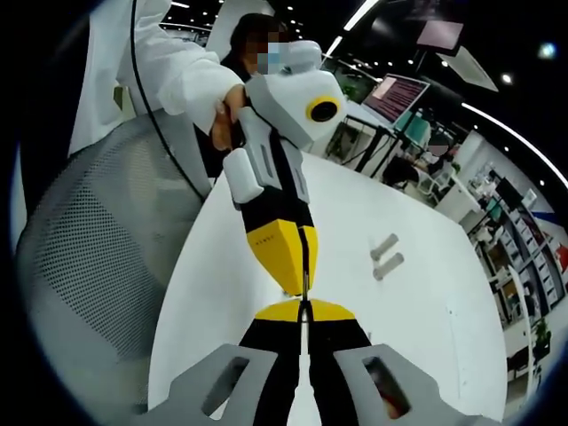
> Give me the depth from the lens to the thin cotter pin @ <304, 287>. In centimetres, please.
~11.4 centimetres
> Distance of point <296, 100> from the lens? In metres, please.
~0.116 metres
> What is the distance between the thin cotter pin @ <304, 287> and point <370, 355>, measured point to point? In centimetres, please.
~6.9 centimetres
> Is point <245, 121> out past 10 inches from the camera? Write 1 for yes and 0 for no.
0
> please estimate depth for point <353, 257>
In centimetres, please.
~33.1 centimetres
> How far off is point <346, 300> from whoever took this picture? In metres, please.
~0.263 metres
